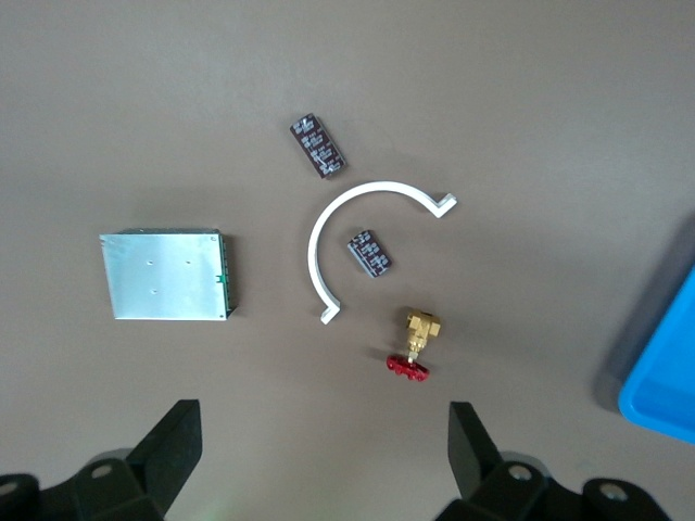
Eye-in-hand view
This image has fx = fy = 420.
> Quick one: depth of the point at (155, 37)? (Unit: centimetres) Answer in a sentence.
The camera is 42.7 cm from the point at (155, 37).
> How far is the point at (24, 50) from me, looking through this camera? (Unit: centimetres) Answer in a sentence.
The point at (24, 50) sits about 43.5 cm away.
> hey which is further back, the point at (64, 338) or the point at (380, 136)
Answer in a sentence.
It's the point at (64, 338).
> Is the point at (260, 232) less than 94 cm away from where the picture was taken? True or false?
True
